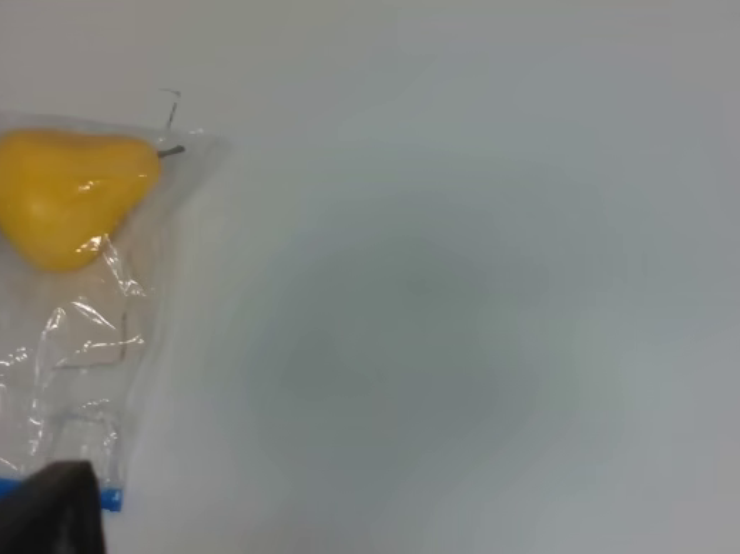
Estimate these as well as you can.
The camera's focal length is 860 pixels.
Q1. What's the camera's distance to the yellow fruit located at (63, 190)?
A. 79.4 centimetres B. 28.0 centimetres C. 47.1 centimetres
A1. C

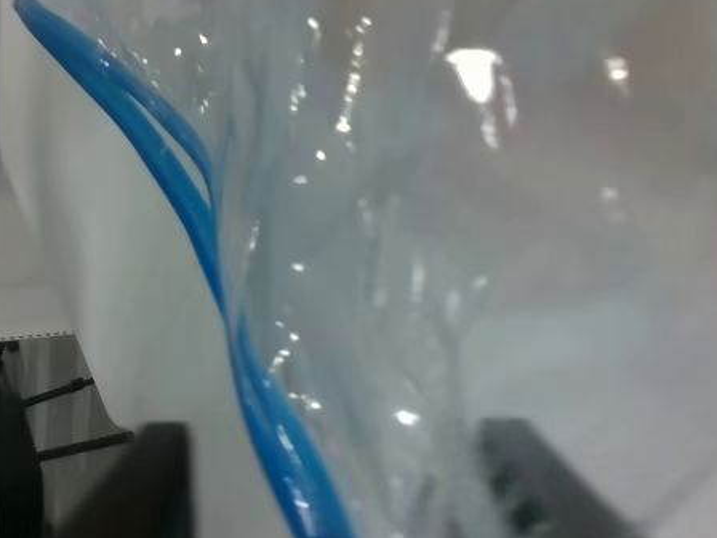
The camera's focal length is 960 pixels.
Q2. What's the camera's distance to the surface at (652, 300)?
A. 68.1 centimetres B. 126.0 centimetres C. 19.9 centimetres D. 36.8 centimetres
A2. C

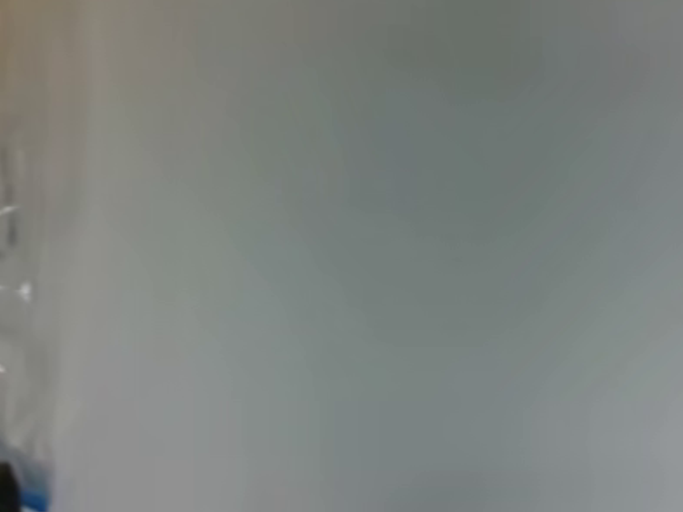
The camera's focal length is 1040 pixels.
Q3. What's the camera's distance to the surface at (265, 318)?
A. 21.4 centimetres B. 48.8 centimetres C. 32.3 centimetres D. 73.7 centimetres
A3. C

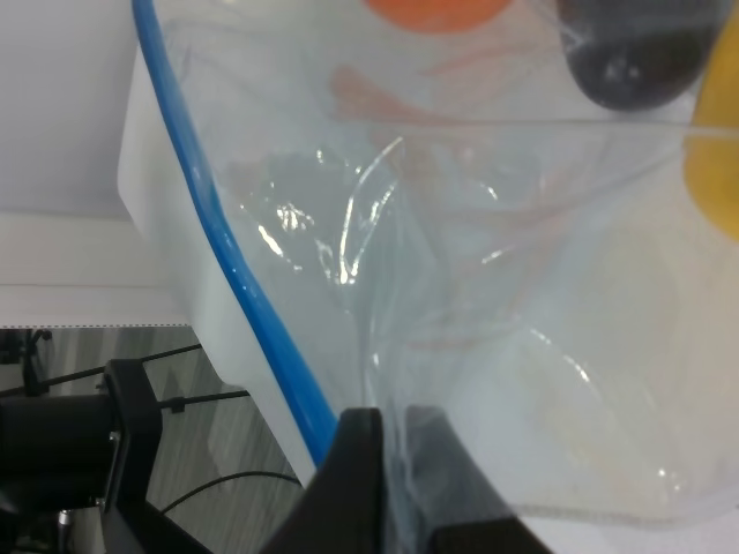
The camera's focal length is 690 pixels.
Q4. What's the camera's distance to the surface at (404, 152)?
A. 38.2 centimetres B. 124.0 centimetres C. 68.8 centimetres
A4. A

